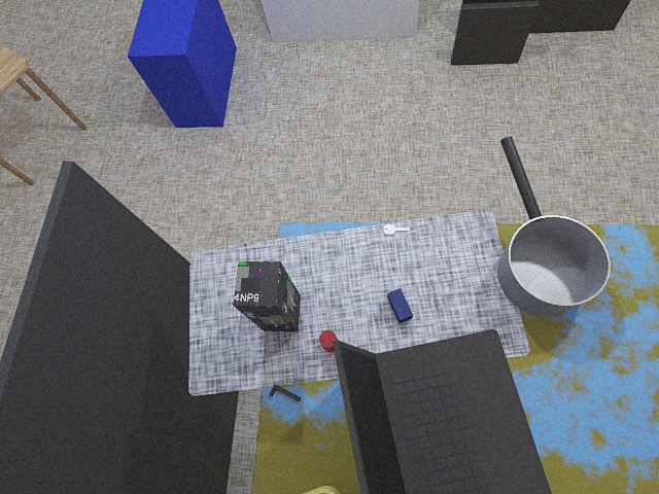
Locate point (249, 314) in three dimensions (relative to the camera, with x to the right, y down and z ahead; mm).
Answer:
(-135, 114, 773)

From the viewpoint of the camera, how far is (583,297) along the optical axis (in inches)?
33.26

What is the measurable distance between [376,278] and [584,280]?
0.398m

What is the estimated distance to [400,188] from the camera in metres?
2.058

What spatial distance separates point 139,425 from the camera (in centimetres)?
106.2

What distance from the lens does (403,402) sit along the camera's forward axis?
82.0cm

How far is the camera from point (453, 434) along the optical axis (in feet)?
2.600

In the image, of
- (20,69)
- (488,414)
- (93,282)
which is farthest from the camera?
(20,69)

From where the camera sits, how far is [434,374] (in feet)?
2.736

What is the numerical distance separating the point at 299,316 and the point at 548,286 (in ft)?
1.600

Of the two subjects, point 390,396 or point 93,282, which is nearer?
point 390,396

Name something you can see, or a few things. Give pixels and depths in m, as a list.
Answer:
- pot [549,256]: 0.901 m
- block [400,306]: 0.868 m
- box [267,295]: 0.719 m
- laptop [438,419]: 0.804 m

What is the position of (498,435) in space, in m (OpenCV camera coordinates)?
(0.292, 0.326, 0.786)

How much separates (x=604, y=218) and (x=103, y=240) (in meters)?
1.891

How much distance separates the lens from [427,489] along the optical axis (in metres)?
0.766

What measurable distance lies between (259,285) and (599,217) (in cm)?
172.8

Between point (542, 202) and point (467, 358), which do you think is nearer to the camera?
point (467, 358)

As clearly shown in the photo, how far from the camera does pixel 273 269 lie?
2.411 ft
